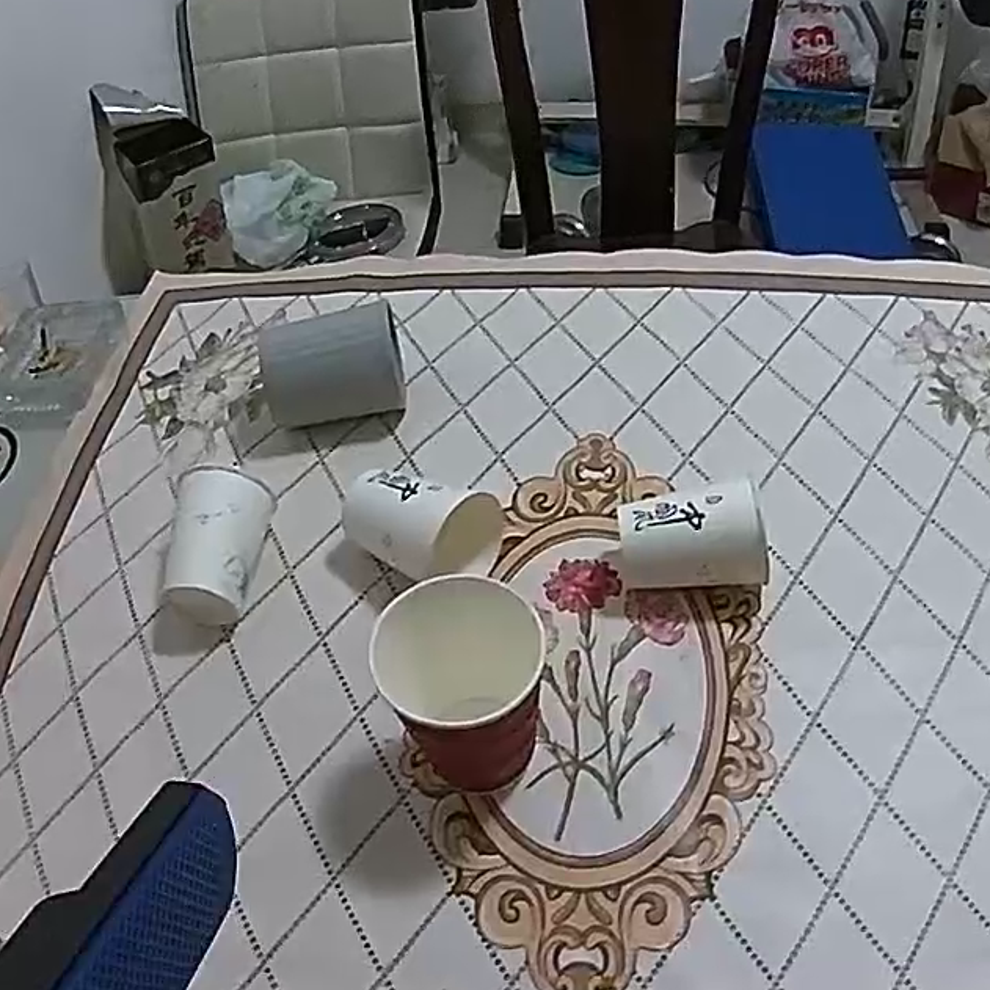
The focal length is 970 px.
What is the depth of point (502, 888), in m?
0.487
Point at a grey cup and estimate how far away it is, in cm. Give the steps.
Pixel: (339, 366)
Opposite edges: (321, 315), (340, 420)
Apparent span = sqrt((340 - 321)**2 + (420 - 315)**2) = 107 px
True span ~ 7.9 cm
Distance from the camera = focal length * true span / apparent span = 970 * 7.9 / 107 = 71.6 cm
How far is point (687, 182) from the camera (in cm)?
210.2
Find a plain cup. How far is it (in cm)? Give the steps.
Pixel: (462, 642)
Opposite edges: (375, 684), (538, 684)
Apparent span = 538 - 375 = 163 px
True span ~ 8.0 cm
Distance from the camera = focal length * true span / apparent span = 970 * 8.0 / 163 = 47.6 cm
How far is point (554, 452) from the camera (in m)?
0.702
